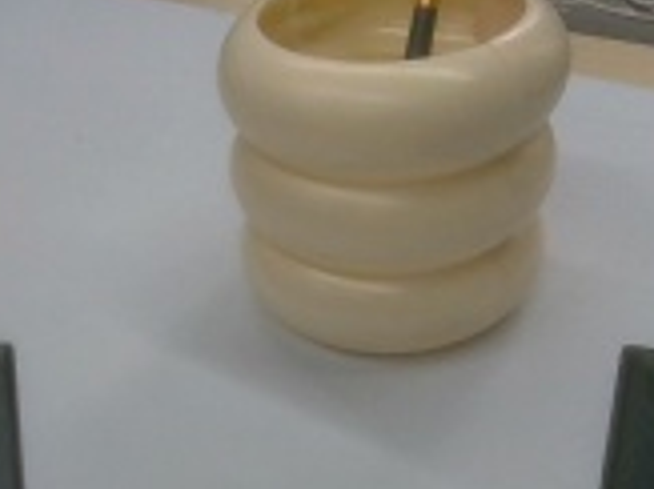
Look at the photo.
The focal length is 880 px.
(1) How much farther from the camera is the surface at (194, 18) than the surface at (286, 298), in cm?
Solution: Approx. 25.7 cm
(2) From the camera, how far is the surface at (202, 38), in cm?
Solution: Approx. 51.7 cm
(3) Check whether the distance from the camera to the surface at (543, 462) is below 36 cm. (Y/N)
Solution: Y
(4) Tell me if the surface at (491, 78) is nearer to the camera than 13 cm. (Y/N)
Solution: N
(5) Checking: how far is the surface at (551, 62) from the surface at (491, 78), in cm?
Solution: Approx. 2.3 cm
